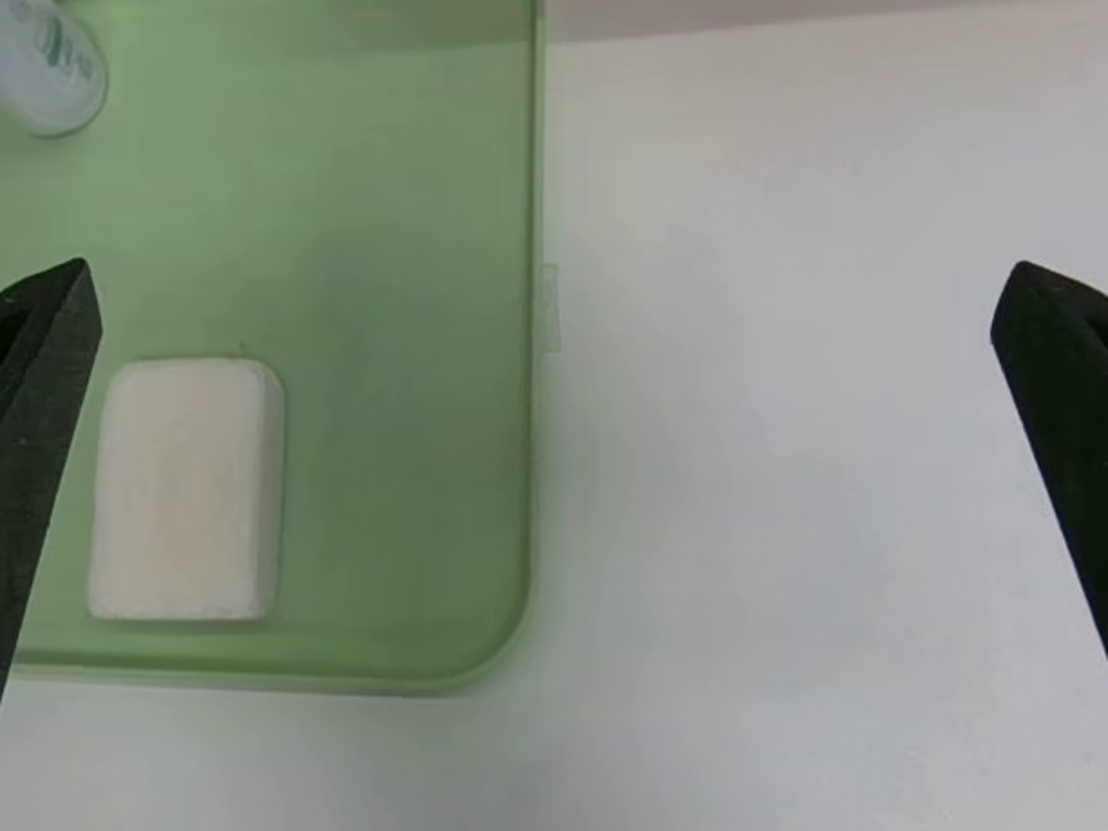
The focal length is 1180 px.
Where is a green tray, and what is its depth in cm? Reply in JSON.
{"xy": [290, 194], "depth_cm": 43.2}
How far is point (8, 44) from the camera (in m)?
0.405
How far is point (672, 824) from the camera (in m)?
0.344
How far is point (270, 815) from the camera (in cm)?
37.4
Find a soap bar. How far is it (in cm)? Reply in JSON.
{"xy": [192, 411], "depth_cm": 38.8}
